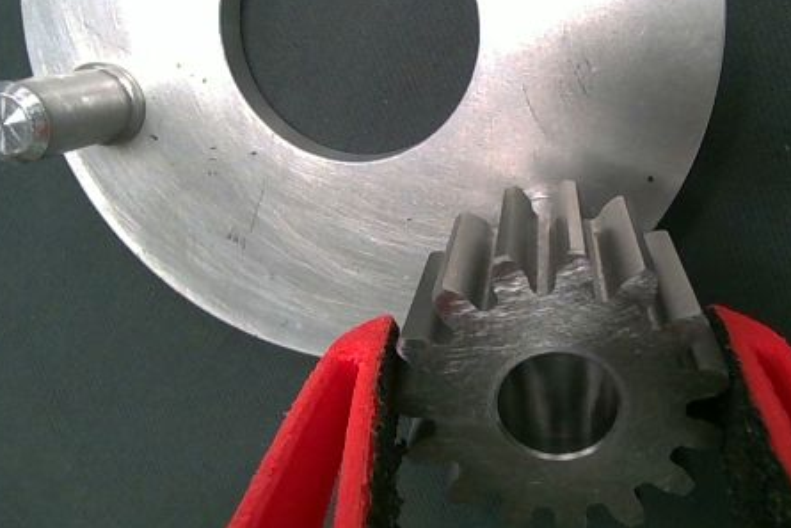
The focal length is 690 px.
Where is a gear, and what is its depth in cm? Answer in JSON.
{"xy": [560, 349], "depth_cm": 8.1}
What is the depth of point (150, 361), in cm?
16.0
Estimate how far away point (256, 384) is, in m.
0.156
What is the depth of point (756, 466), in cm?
7.3
